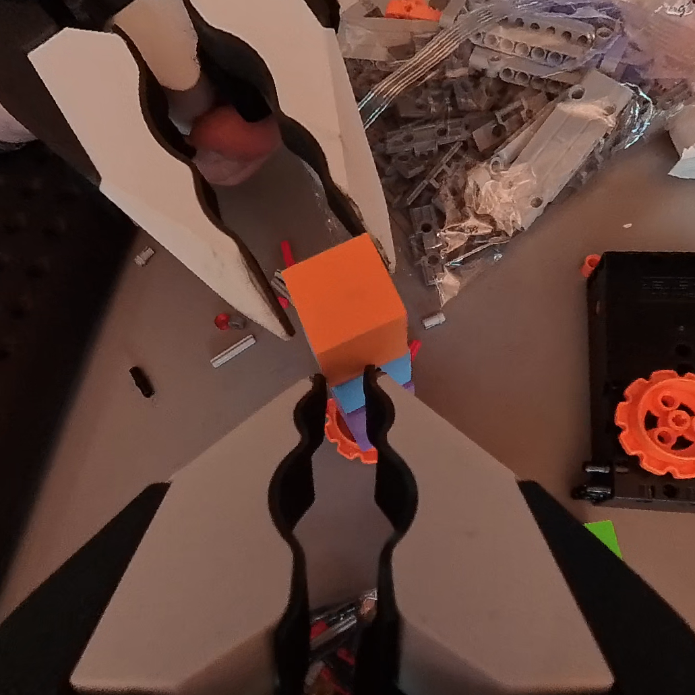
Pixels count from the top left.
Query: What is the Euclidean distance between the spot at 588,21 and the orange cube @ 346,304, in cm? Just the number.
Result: 23.3
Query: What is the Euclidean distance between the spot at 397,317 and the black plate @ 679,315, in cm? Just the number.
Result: 14.9
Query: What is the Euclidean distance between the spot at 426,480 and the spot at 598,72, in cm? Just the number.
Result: 24.4
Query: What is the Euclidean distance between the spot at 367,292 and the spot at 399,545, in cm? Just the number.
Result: 7.4
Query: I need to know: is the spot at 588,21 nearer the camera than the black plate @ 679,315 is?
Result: No.
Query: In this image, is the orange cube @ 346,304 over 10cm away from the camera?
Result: Yes.
